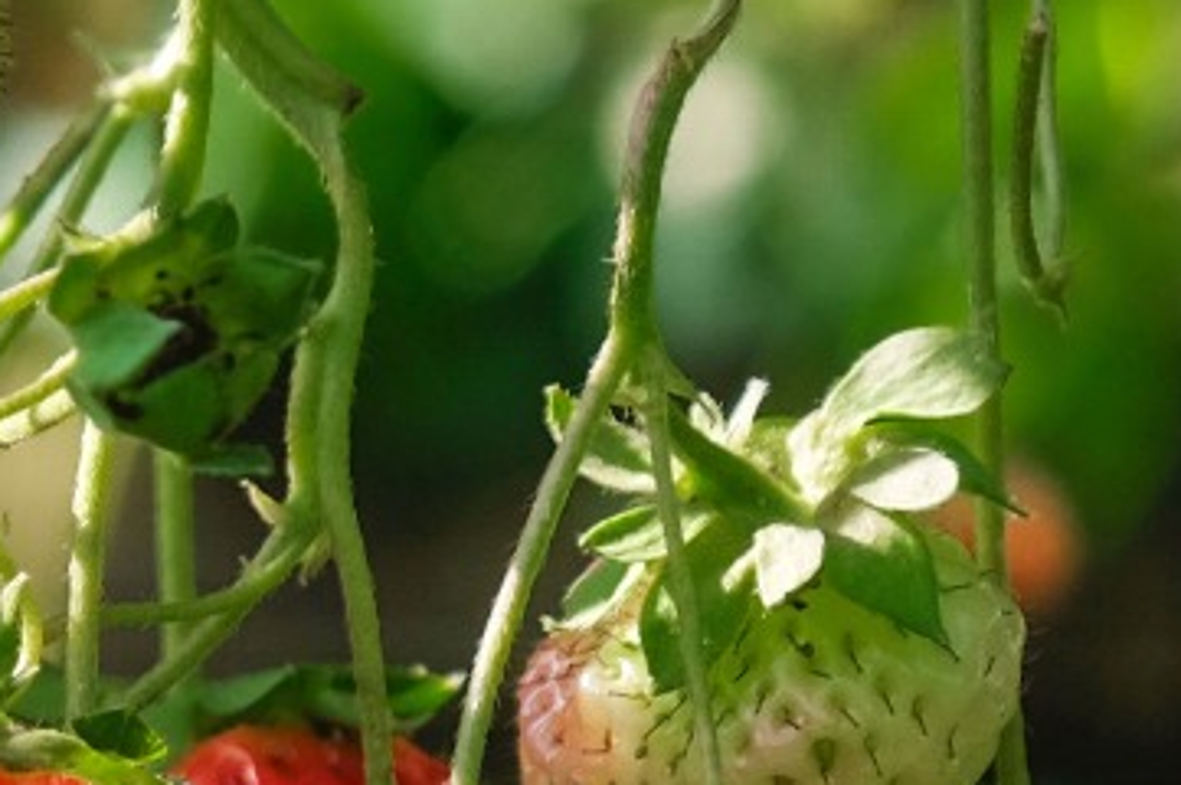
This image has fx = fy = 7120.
How far does pixel (943, 596) lie from the point of view of this shot in centimetres? Its depth is about 41.7 cm.
Distance from camera to the strawberry calyx at (793, 502): does it exceed 70 cm? no
The strawberry calyx at (793, 502) from the pale green strawberry at (780, 721), distance in centimetres? The distance is about 1.3 cm.
What is the distance between pixel (839, 662) and pixel (943, 596), measured point to point in centimetres? 0.7 cm
I'm wondering how far pixel (148, 299) is from pixel (116, 354). Answer in centimetres. Best guess: 0.5 cm.
Would pixel (116, 354) be more than 20 cm from the camera in this shot? yes
